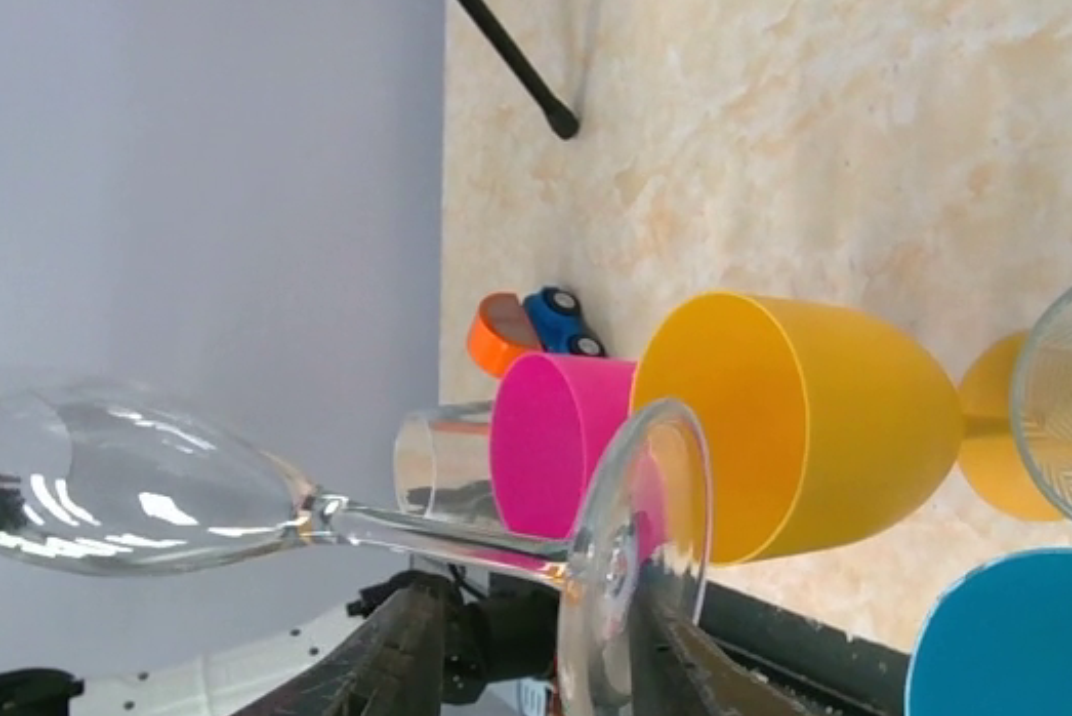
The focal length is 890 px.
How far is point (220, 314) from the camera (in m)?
0.829
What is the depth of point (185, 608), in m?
0.851
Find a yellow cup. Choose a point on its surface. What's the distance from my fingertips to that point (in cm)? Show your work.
Where the fingertips would meet: pixel (530, 601), depth ≈ 14.9 cm
Yellow cup: pixel (816, 390), depth ≈ 23.2 cm
Forward = object depth − fingertip depth = 23.2 − 14.9 = 8.3 cm
Right of the fingertips ≈ 7.3 cm
Down from the fingertips ≈ -4.3 cm
Total distance = √(forward² + right² + down²) = √(8.3² + 7.3² + (-4.3)²) = 11.9 cm
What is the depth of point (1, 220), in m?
0.735
